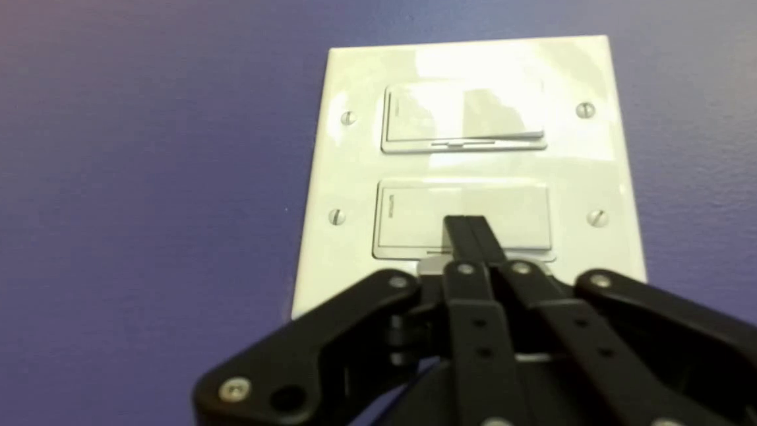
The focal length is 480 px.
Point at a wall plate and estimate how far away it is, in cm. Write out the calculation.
Pixel: (471, 126)
Edges: (310, 183), (625, 150)
Size in pixels = sqrt((625 - 310)^2 + (183 - 150)^2) = 317 px
Real size: about 12.3 cm
Depth = focal length * real size / size in pixels = 480 * 12.3 / 317 = 18.6 cm
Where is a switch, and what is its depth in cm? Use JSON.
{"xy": [416, 204], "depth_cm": 18.8}
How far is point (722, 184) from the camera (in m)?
0.18
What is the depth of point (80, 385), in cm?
17.6
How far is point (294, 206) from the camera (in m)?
0.20
